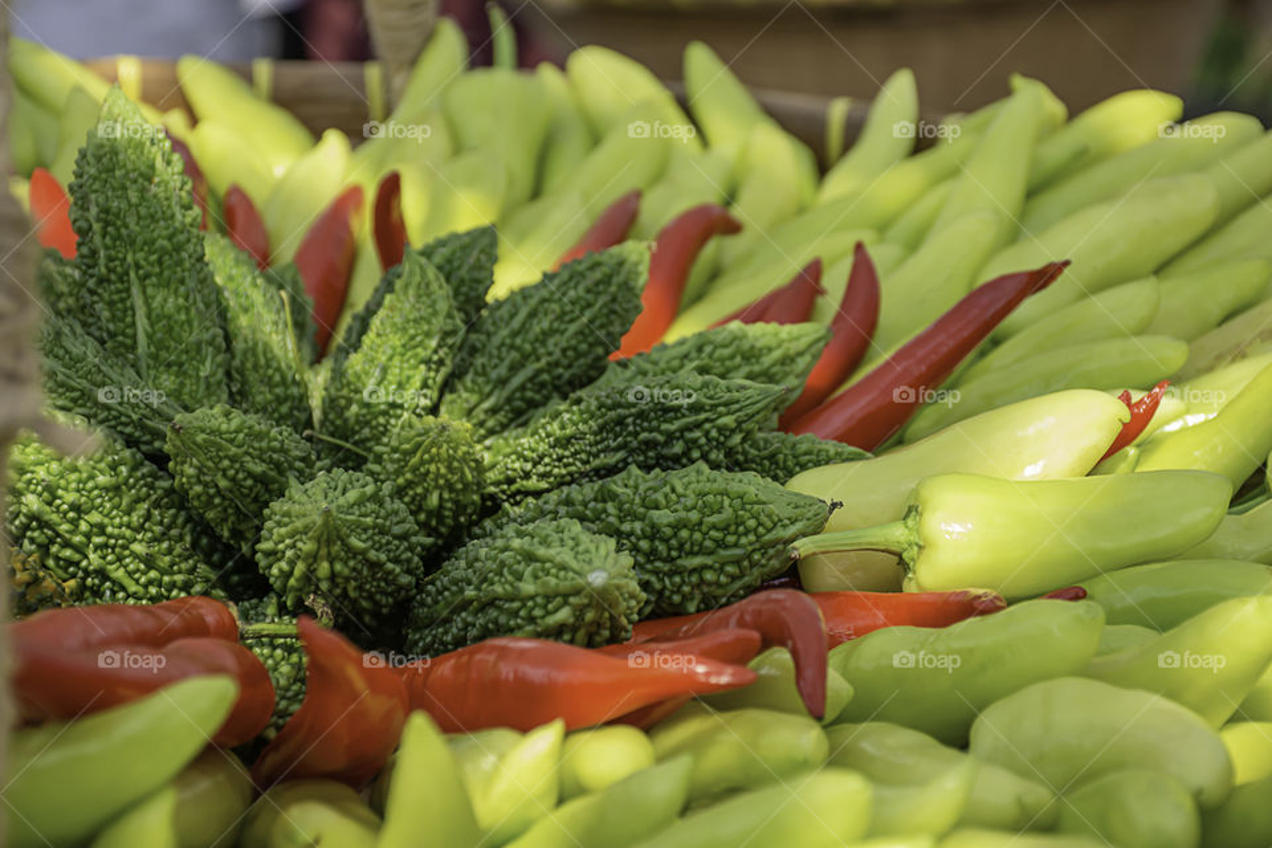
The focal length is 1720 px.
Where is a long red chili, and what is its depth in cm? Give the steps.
Location: (554, 685)
Edge pixels: (407, 689), (753, 677)
Size in pixels = √((753 - 407)² + (689 - 677)²) = 346 px
True size ≈ 9.7 cm
Depth = focal length × true size / size in pixels = 1720 × 9.7 / 346 = 48.2 cm
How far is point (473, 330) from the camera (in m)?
0.603
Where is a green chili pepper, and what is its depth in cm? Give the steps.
Location: (1038, 528)
Edge pixels: (795, 551), (1224, 508)
Size in pixels = √((1224 - 795)² + (551 - 508)²) = 431 px
True size ≈ 13.9 cm
Depth = focal length × true size / size in pixels = 1720 × 13.9 / 431 = 55.5 cm
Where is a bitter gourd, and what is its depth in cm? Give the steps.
Location: (683, 529)
Edge pixels: (481, 524), (818, 531)
Size in pixels = √((818 - 481)² + (531 - 524)²) = 337 px
True size ≈ 10.3 cm
Depth = focal length × true size / size in pixels = 1720 × 10.3 / 337 = 52.6 cm
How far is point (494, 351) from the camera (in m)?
0.589
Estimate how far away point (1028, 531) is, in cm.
55.2
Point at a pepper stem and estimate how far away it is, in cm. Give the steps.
Location: (857, 541)
Edge pixels: (791, 547), (913, 534)
Size in pixels = √((913 - 791)² + (547 - 534)²) = 123 px
True size ≈ 4.0 cm
Depth = focal length × true size / size in pixels = 1720 × 4.0 / 123 = 55.9 cm
